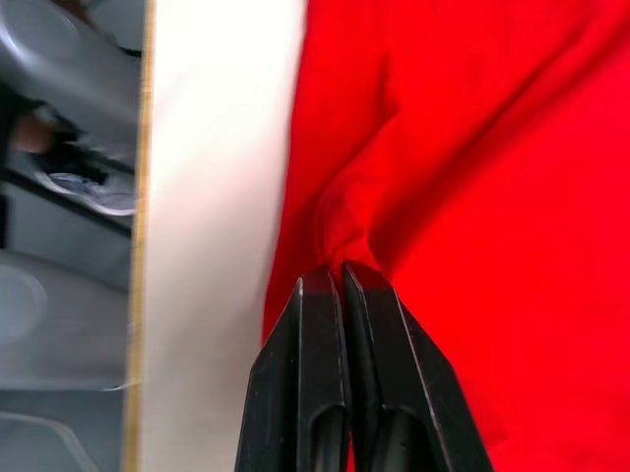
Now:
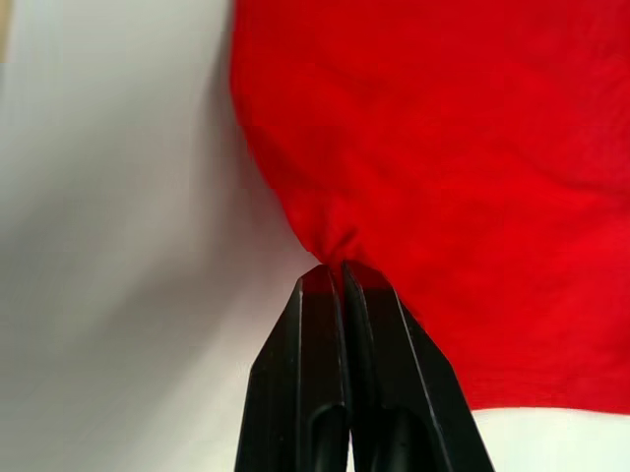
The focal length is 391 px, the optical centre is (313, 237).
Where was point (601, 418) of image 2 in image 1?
out of view
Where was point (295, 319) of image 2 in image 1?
on the gripper
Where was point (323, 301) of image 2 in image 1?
on the gripper
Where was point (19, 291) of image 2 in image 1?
out of view
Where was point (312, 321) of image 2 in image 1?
on the gripper
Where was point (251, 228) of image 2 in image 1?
hidden
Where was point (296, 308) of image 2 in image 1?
on the gripper
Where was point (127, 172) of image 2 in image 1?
hidden
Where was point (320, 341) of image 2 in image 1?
on the gripper
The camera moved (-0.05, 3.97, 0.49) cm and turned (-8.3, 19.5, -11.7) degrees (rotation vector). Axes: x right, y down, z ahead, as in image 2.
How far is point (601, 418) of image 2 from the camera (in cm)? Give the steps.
Match in image 1: out of view, so can't triangulate
Depth ≈ 18.0 cm
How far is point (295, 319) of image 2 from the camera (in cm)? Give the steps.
Match in image 1: it moves with the camera, so can't triangulate
Depth ≈ 7.1 cm
